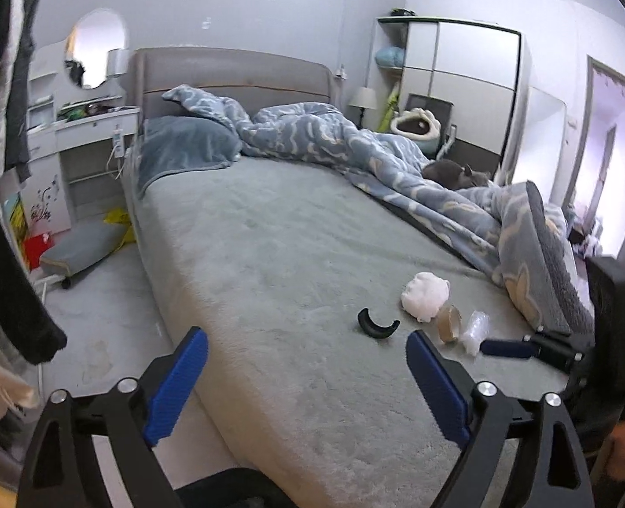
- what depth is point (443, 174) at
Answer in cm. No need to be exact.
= 84
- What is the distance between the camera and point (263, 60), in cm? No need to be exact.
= 153
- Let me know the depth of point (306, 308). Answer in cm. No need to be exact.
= 35
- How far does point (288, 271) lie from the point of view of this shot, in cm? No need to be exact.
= 41
